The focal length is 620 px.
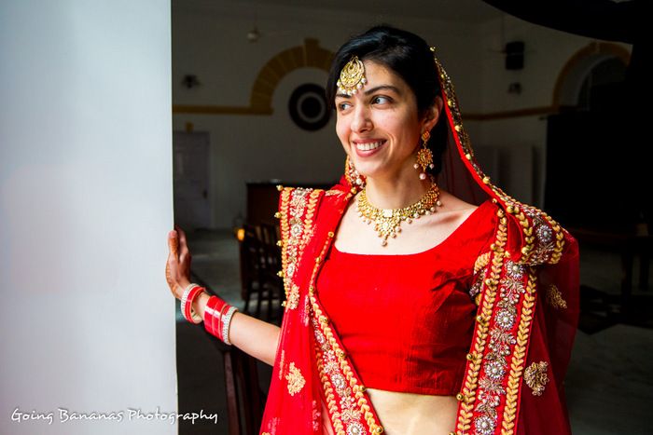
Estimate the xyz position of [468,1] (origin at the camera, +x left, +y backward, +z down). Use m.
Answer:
(-2.29, -10.02, -3.48)

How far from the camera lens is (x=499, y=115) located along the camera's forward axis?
11742mm

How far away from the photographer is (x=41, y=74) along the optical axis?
53.9 inches

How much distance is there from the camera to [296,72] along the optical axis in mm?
10875

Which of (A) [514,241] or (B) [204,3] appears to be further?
(B) [204,3]

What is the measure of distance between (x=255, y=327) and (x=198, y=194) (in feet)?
31.0

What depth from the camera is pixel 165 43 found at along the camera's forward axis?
146 cm

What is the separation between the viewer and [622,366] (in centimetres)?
421

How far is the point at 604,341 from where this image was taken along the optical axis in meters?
4.75

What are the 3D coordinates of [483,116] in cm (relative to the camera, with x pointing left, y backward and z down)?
(-307, -1220, -197)

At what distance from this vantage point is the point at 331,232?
137cm

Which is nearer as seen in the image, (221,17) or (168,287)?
(168,287)

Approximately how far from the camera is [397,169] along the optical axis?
1307 mm

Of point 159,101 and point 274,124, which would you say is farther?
point 274,124

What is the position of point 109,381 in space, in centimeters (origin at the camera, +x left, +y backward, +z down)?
(52, -150, 39)

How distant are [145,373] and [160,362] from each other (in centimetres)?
4

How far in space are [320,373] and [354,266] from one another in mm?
241

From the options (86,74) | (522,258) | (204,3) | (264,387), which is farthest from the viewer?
(204,3)

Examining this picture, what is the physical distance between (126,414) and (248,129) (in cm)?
943

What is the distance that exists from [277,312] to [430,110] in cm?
433

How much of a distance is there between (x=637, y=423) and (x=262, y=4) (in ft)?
28.9

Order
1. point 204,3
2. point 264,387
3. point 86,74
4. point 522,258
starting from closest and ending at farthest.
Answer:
point 522,258, point 86,74, point 264,387, point 204,3

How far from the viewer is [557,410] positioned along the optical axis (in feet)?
4.03
